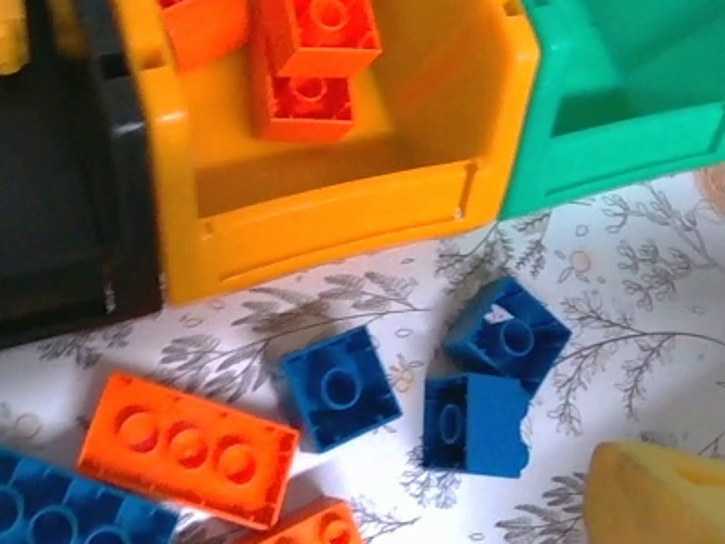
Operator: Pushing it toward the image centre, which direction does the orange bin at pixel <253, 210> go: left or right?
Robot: right
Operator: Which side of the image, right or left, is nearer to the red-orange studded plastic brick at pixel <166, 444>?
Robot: left
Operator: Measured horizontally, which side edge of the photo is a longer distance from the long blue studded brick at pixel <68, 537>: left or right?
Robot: right
